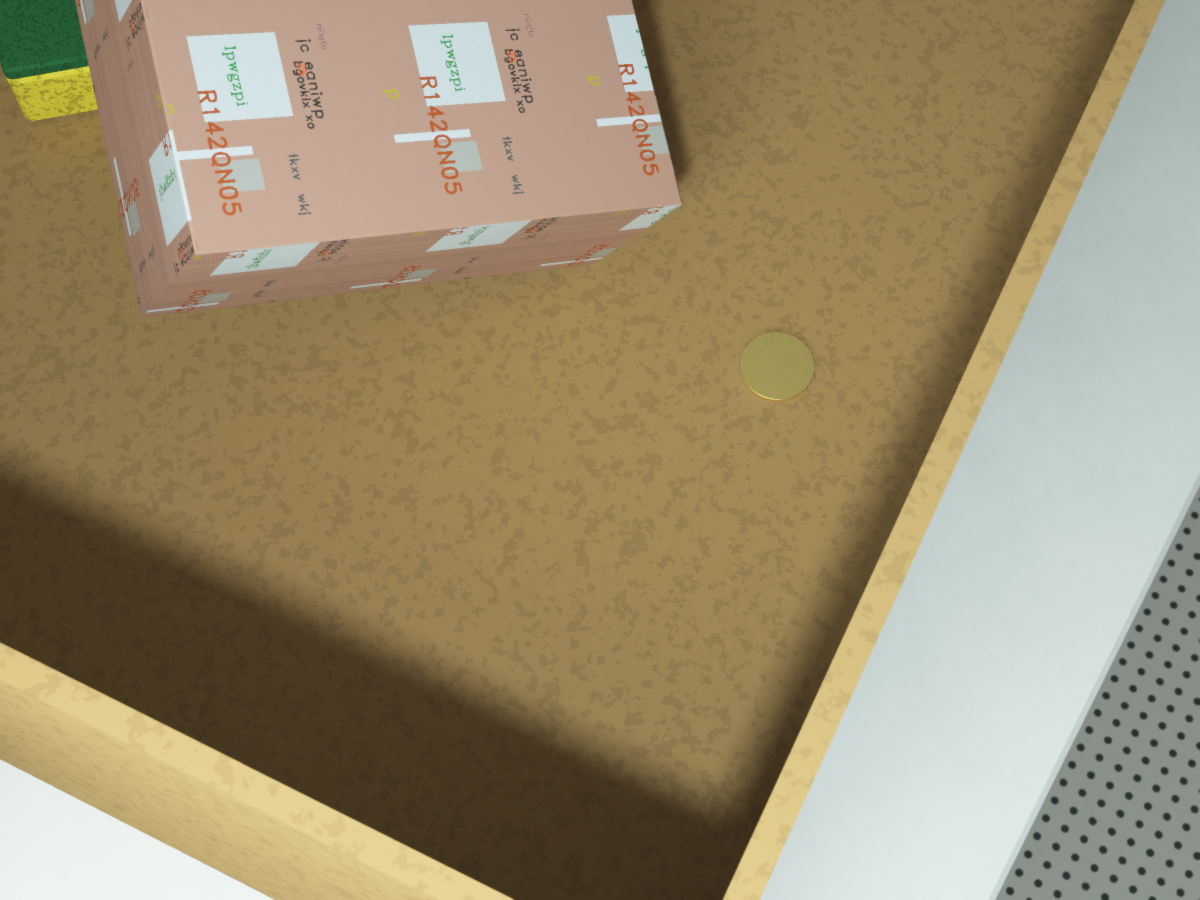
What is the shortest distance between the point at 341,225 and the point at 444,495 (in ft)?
0.360

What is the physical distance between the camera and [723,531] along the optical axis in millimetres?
611

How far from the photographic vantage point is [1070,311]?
64.6cm

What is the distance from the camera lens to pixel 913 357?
0.635m

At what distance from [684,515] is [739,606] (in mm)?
35

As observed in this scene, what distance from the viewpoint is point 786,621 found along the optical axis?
599mm

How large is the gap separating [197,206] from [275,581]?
0.134 metres

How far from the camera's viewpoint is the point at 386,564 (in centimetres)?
60.5

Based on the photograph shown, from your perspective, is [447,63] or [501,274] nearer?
[447,63]

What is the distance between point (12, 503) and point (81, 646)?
5.4cm

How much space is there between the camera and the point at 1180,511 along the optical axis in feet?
2.029

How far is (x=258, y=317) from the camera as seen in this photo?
0.638 m

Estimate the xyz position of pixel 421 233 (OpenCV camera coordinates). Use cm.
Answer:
(-5.1, -6.2, 55.4)

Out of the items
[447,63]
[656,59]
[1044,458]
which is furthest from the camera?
[656,59]

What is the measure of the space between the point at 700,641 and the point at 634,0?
9.42 inches

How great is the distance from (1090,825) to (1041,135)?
2.823 feet

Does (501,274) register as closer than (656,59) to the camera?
Yes

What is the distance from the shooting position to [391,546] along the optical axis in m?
0.607

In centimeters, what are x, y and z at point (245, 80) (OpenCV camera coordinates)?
(-9.8, -10.3, 53.6)

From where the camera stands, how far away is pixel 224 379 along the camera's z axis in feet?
2.064

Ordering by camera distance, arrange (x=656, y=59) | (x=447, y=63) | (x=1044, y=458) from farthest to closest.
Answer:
(x=656, y=59) > (x=1044, y=458) > (x=447, y=63)

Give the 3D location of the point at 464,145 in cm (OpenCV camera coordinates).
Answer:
(-3.9, -8.9, 56.3)

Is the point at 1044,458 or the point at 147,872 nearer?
the point at 147,872
